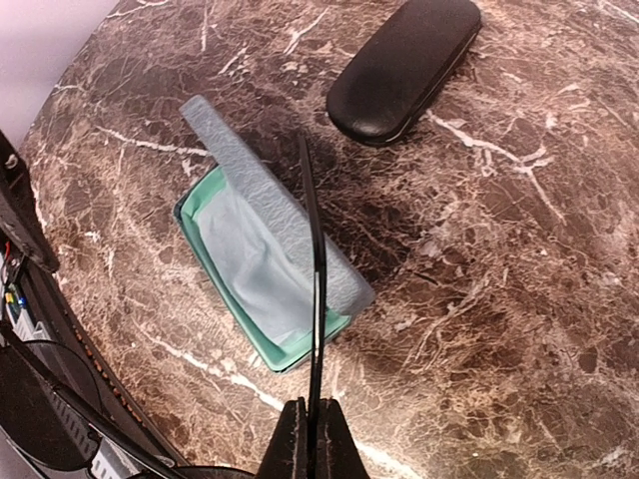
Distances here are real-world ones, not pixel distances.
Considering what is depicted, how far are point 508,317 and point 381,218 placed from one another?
0.11 meters

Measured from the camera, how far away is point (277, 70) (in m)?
0.29

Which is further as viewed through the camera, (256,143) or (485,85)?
(256,143)

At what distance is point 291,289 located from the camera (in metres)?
0.23

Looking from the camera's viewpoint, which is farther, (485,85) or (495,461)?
(485,85)

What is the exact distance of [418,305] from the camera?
0.21 metres

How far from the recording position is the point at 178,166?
11.72 inches

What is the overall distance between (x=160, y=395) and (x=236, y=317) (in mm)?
113

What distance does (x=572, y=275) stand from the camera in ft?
0.58

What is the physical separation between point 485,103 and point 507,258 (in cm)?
11.7

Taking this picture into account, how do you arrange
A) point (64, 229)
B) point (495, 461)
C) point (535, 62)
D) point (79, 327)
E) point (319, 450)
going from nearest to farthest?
point (319, 450) → point (495, 461) → point (535, 62) → point (79, 327) → point (64, 229)

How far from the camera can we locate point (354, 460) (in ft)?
0.20

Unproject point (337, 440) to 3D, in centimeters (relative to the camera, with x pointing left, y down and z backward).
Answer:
(-0.6, 4.6, -7.0)

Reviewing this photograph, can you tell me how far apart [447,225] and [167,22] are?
441 millimetres

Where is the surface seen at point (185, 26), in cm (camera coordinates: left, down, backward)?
(16.0, -27.3, -35.9)

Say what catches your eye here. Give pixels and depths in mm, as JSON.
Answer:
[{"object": "closed black oblong case", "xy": [404, 65], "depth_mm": 210}, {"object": "open grey-blue case", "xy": [262, 261], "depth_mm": 237}]

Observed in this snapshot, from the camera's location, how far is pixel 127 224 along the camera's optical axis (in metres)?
0.30

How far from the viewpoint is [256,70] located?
0.969 ft
